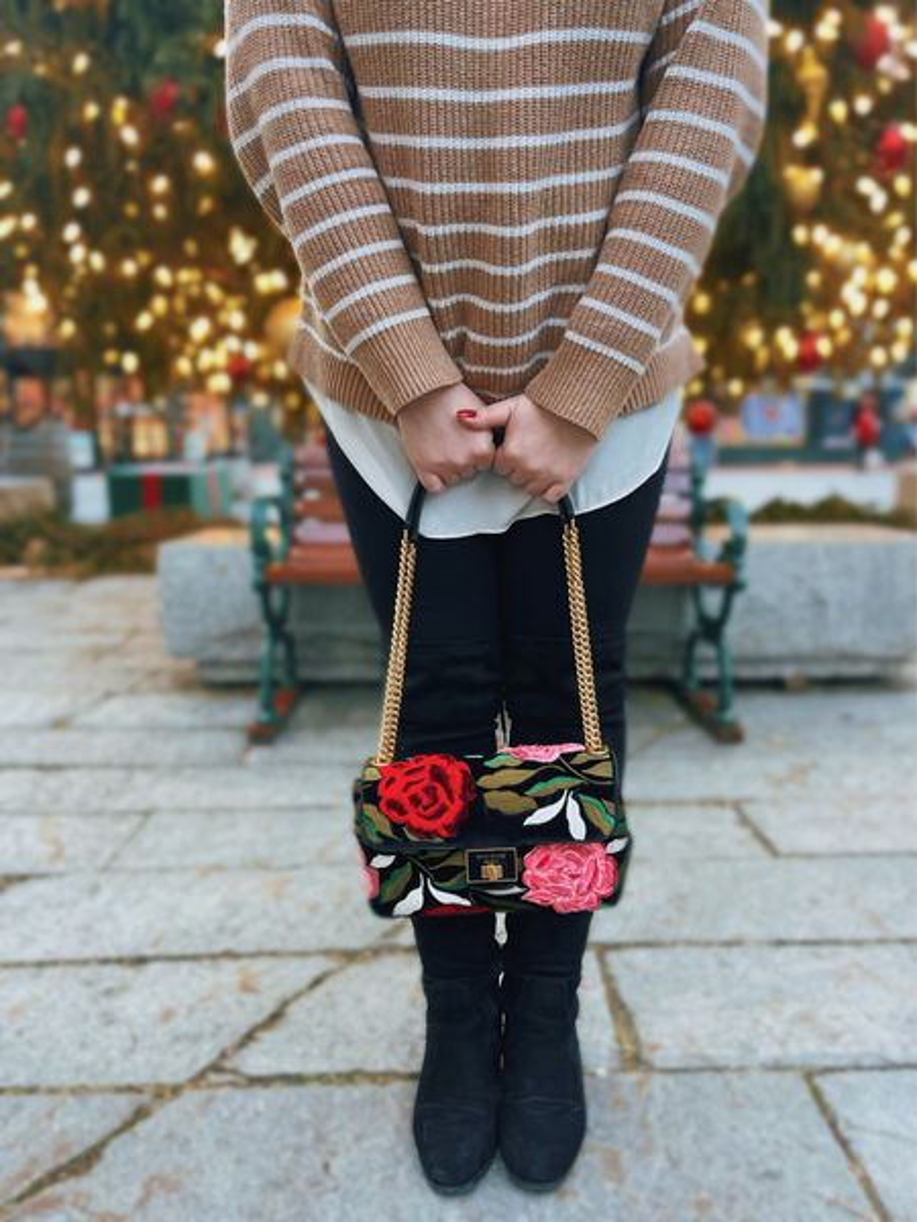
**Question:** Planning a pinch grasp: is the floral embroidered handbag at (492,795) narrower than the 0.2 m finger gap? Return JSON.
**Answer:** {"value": false}

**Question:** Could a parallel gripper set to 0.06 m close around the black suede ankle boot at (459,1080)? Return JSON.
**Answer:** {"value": false}

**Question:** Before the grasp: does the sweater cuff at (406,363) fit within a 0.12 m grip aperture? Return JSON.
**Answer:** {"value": true}

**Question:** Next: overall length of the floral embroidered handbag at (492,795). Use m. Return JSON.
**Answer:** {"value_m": 0.44}

